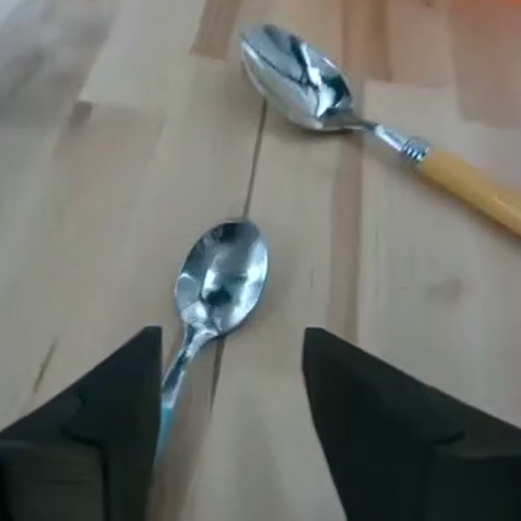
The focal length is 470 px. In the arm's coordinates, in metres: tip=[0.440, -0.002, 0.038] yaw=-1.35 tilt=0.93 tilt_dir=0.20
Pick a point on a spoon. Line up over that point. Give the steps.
Spoon: pixel (295, 77)
Spot straight below the gripper: (222, 403)
Error right in the picture ≈ 0.036 m
Error up in the picture ≈ 0.134 m
Picture right, in the arm's axes = (cos(yaw), sin(yaw)) = (cos(-1.35), sin(-1.35)) = (0.219, -0.976)
Picture up, in the arm's axes = (-sin(yaw), cos(yaw)) = (0.976, 0.219)
Move = error right × picture right + error up × picture up = 0.036 × (0.219, -0.976) + 0.134 × (0.976, 0.219) = (0.139, -0.006) m
New position = tip + move = (0.440, -0.002) + (0.139, -0.006) = (0.579, -0.008) m
Distance to move = √(0.139² + (-0.006)²) = 0.139 m
Already lined up (within 0.02 m)? 0.139 ≥ 0.02, so no
